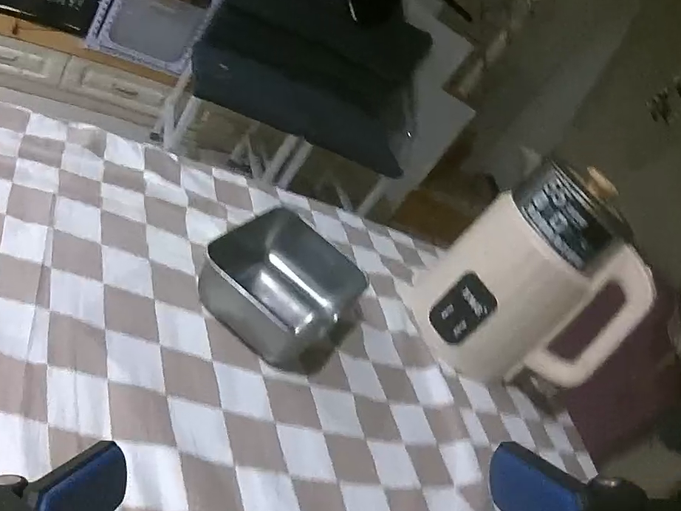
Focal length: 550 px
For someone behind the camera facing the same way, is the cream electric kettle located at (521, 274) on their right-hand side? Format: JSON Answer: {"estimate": "yes"}
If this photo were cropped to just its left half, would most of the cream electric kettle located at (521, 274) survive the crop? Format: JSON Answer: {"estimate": "no"}
